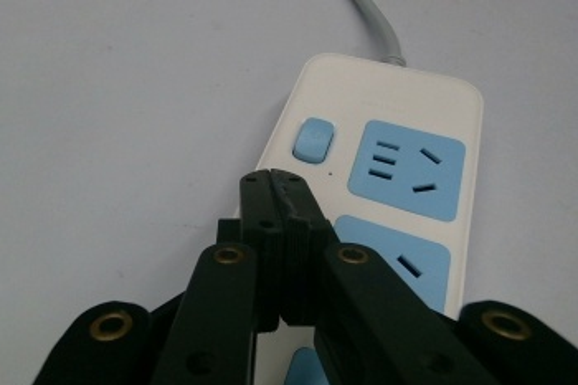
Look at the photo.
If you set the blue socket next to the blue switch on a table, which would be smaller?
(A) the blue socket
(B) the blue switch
B
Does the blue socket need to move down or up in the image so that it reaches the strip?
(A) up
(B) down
A
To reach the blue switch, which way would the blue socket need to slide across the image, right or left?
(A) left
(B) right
A
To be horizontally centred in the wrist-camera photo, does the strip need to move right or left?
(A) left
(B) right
A
